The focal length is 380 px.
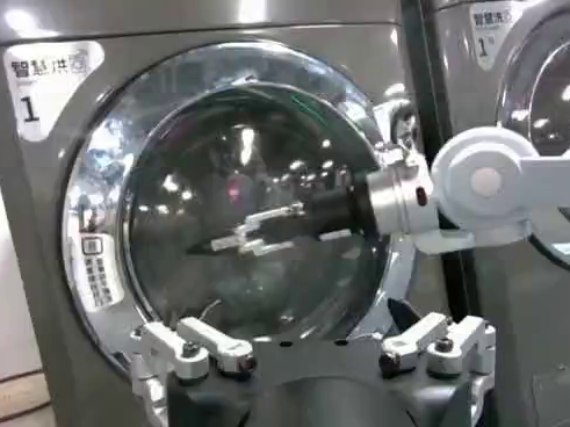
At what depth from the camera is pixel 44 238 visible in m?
0.503

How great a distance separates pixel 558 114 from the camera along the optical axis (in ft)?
2.761

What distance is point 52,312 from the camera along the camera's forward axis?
1.647 ft

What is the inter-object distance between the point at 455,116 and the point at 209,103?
0.482 meters

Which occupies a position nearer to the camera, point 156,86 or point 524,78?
point 156,86

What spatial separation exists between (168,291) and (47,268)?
15.9cm

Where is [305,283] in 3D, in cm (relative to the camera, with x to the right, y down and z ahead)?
(3.3, 11.2, 61.1)

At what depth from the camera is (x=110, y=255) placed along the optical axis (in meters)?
0.514

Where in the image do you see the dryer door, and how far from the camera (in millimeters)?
(94,209), 507 millimeters

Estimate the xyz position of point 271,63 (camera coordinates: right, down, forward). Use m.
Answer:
(-0.021, -0.230, 0.588)

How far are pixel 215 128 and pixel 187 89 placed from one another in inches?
2.64

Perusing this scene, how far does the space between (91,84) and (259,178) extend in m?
0.268

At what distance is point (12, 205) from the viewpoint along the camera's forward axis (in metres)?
0.501

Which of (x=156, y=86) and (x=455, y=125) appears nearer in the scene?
(x=156, y=86)

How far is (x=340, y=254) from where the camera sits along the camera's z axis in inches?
24.45

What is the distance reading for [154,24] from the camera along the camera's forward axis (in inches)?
22.02

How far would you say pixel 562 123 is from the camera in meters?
0.845
